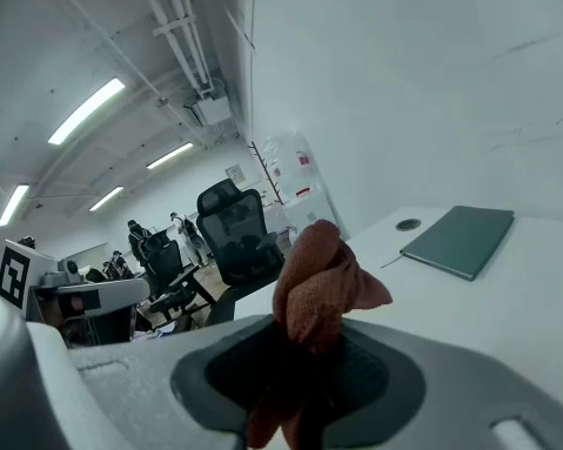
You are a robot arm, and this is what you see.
Find the distance between the cloth at 316,274 and the camera. Give it in centimeters. Roughly is fine. Tell me briefly. -> I'd estimate 10 centimeters.
is the surface at 337,72 further away than 20 centimeters from cam
Yes or no? -> Yes
what is distance of the surface at 155,237 to the camera
Give it in centimeters. Roughly is fine. Tell me briefly. -> Estimated at 175 centimeters.
How far would I have to move to get from the surface at 192,290 to the surface at 455,237 in a straight line in centimeters? Roughly is fine. Tell me briefly. -> Somewhere around 227 centimeters.
In this photo, does the surface at 455,237 lie less than 50 centimeters from the point the shot was taken from? Yes or no? -> Yes
How long would a straight line from the cloth at 316,274 to the surface at 357,113 be in centimeters? Roughly is fine. Tell me briefly. -> It comes to 71 centimeters.
Report the point-to-point distance between the surface at 337,72 and the surface at 155,237. Give it in centimeters. Roughly is fine. Tell me briefly. -> ~213 centimeters
